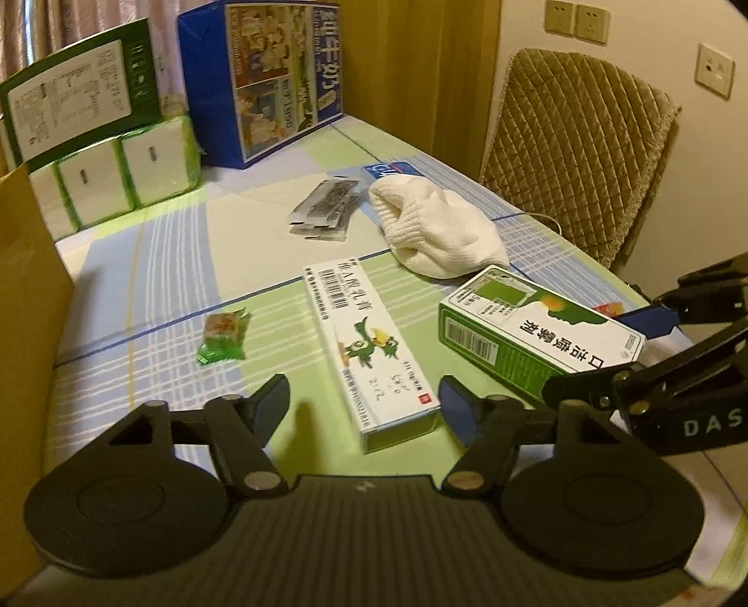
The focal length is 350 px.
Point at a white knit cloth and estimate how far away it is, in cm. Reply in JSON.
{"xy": [440, 229], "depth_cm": 23.0}
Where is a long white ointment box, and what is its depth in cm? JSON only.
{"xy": [370, 350], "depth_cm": 15.6}
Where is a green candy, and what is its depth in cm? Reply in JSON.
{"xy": [223, 337], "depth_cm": 19.9}
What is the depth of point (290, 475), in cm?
14.9
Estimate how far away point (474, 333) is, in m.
0.18
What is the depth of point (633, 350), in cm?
14.1
